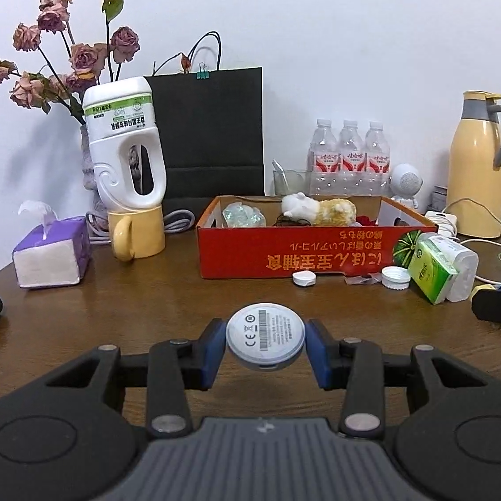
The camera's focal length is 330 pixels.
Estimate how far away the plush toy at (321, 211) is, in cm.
57.2
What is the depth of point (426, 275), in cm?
35.8
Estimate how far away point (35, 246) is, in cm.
36.6
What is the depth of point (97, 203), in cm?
63.7
